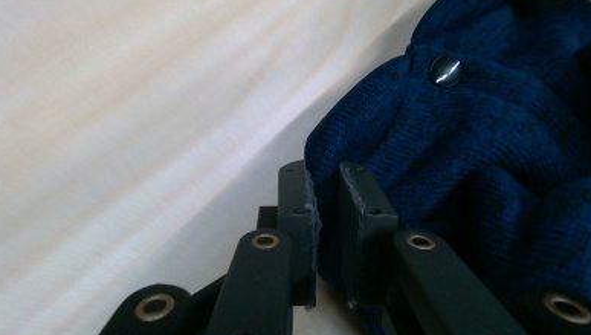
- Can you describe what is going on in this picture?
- A black two-fingered gripper is at the edge of a piece of dark blue knit cloth, with part of the cloth between its fingers. The cloth has a shiny round button or snap on it and lies bunched up on the right. The rest of the view is a pale, cream-coloured surface.
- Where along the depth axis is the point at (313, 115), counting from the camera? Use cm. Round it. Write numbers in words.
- fifteen centimetres
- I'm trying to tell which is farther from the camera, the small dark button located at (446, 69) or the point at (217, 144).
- the point at (217, 144)
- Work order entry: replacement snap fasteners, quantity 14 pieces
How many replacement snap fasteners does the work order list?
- The work order lists 14 pieces.
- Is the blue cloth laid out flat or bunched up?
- Bunched up and wrinkled
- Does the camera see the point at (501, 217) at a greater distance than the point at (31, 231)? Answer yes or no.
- no
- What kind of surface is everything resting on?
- It is a plain, pale cream or off-white surface.
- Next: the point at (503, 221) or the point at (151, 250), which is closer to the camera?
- the point at (503, 221)
